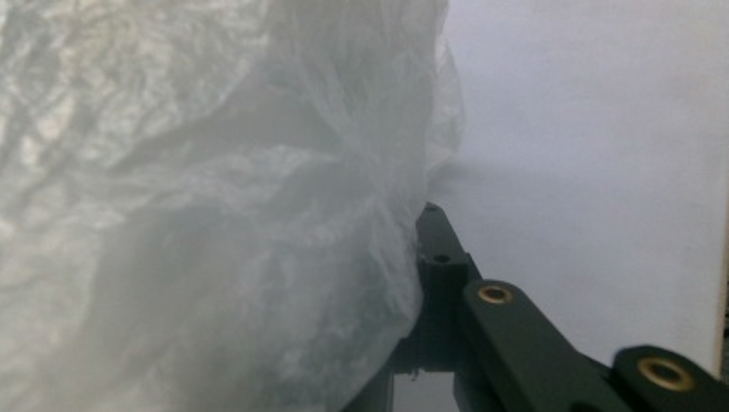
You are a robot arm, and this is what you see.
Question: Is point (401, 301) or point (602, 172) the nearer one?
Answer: The closer one is point (401, 301).

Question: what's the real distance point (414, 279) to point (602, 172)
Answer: ~12.4 centimeters

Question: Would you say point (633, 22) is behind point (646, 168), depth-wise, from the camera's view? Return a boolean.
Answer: true

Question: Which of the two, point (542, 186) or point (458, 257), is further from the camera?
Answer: Point (542, 186) is farther.

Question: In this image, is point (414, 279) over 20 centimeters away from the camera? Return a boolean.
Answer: false

